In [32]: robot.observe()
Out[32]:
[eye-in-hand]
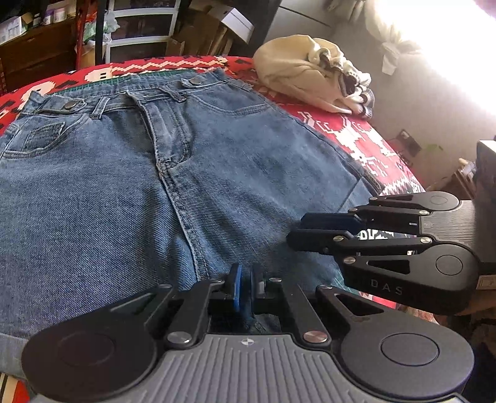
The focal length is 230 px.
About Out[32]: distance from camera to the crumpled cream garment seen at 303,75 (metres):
0.34
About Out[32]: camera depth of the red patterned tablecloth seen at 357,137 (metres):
0.39
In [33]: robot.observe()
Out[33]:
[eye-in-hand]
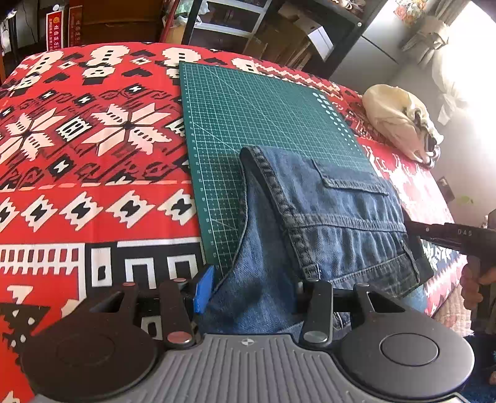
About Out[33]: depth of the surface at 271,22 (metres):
1.15
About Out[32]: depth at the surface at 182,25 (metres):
1.09
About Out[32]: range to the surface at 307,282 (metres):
0.18
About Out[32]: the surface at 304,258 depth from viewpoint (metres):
0.20
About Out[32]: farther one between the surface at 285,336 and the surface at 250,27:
surface at 250,27
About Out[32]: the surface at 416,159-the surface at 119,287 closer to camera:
surface at 119,287
